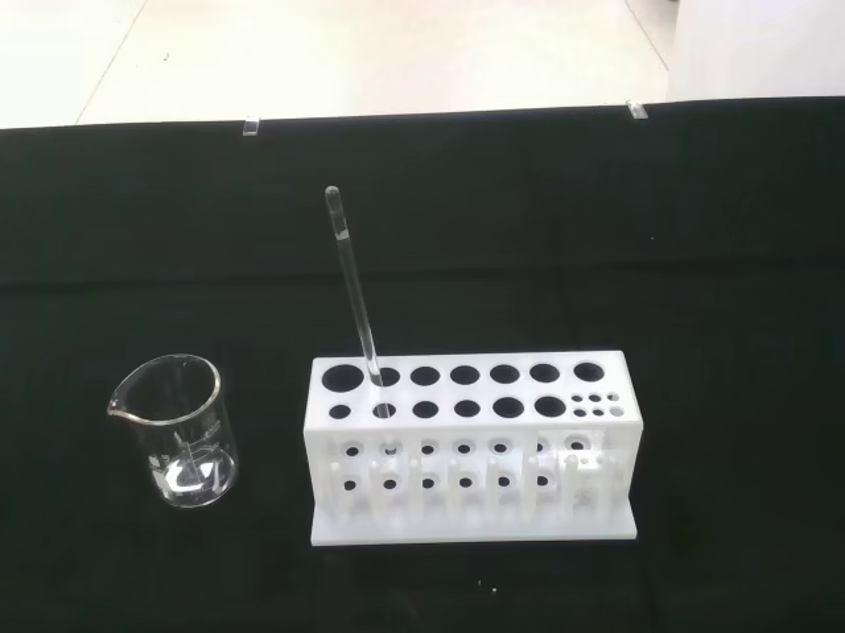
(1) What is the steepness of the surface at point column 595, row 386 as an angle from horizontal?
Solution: 5°
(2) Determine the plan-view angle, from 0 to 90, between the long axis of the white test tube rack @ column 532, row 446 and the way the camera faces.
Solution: 90°
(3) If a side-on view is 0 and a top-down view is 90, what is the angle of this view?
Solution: 41°
